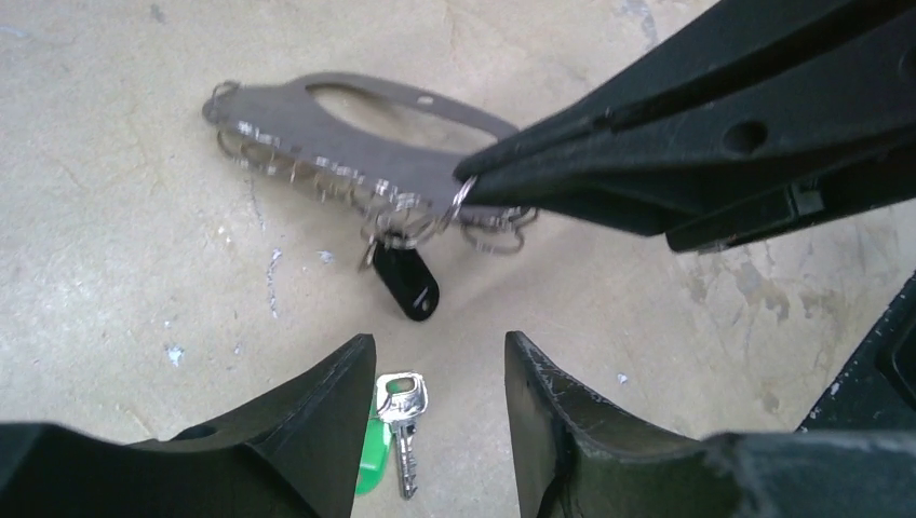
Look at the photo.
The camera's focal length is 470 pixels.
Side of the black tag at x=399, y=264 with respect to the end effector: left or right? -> left
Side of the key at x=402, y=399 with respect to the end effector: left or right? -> left
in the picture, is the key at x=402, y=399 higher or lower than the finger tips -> lower
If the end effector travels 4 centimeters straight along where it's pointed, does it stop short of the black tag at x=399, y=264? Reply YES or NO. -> YES
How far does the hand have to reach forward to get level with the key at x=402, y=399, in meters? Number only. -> 0.012
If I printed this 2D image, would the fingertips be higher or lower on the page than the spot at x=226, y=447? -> higher
